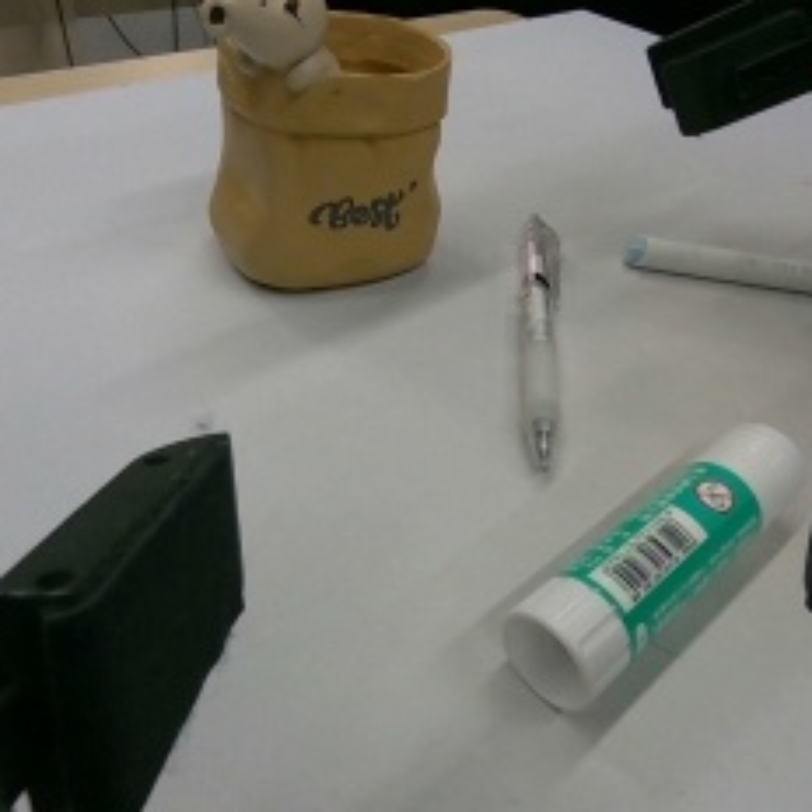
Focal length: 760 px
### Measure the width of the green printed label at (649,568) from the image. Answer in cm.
2.3

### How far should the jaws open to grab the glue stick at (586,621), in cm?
2.3

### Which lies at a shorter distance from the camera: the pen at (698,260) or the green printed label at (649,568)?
green printed label

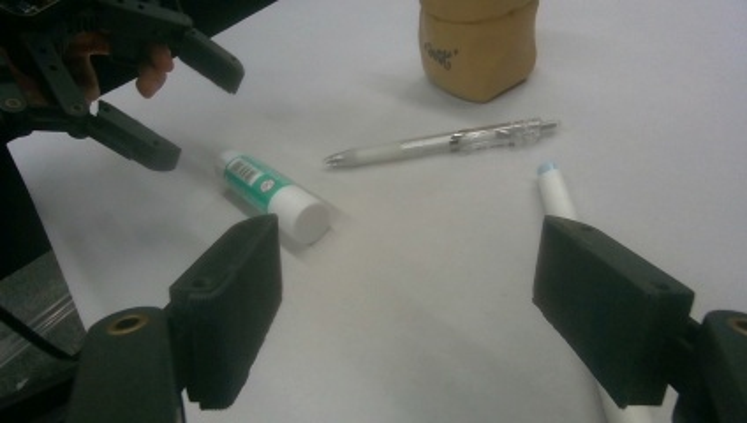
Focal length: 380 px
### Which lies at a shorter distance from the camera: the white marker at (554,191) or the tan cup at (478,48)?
white marker

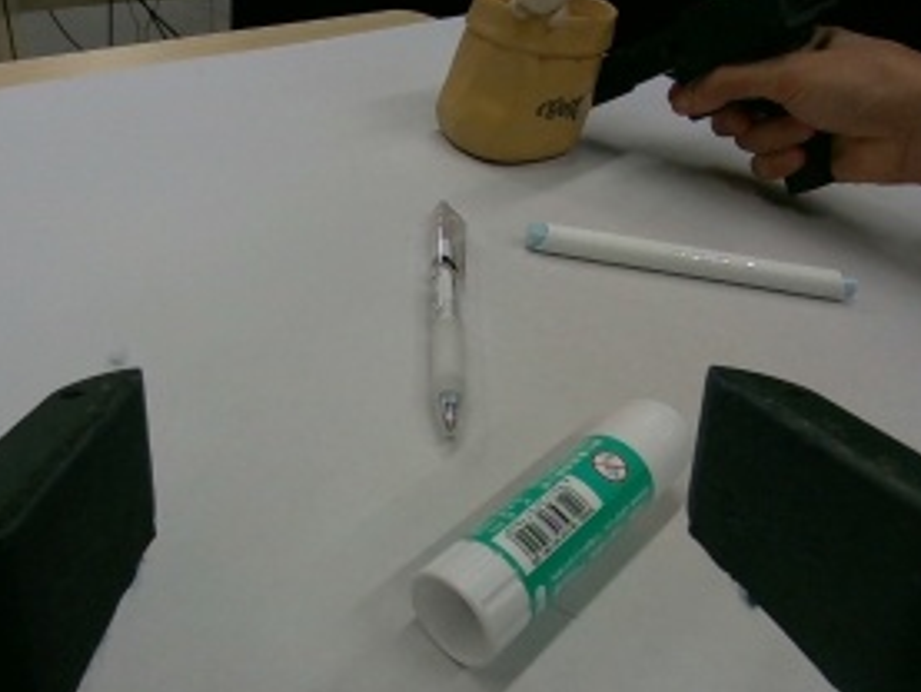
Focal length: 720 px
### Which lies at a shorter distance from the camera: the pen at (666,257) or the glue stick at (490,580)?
glue stick

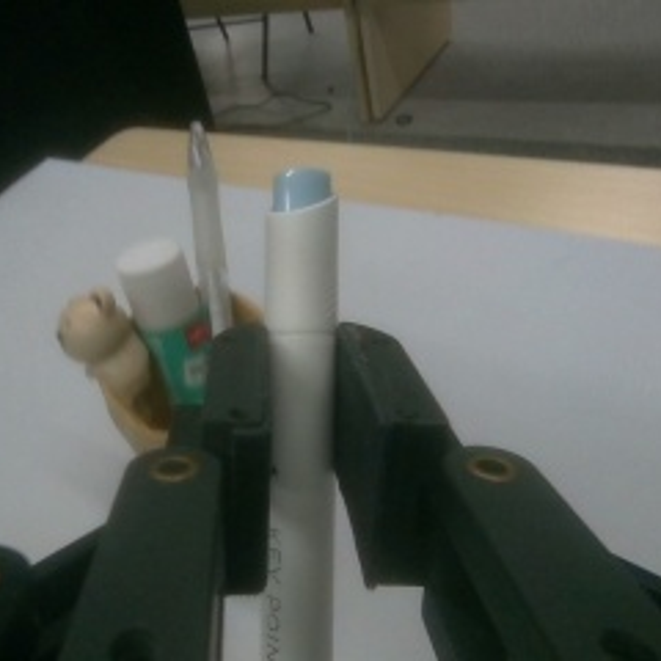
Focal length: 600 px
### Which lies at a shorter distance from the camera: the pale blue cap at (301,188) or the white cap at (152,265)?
pale blue cap

